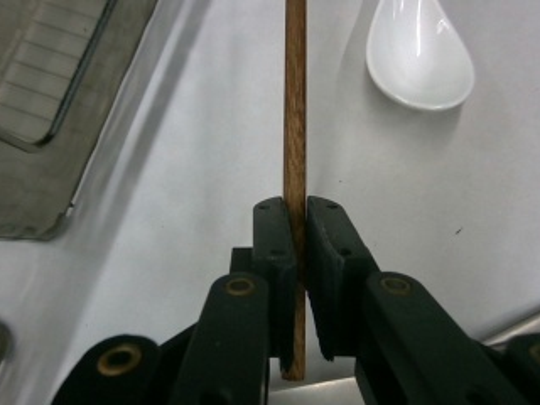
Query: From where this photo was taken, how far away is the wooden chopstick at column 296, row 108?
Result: That's 9.1cm.
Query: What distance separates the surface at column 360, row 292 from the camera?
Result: Somewhere near 7.4cm.
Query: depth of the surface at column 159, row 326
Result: It's 14.7cm away.
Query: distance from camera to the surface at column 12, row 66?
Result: Roughly 9.9cm from the viewpoint.
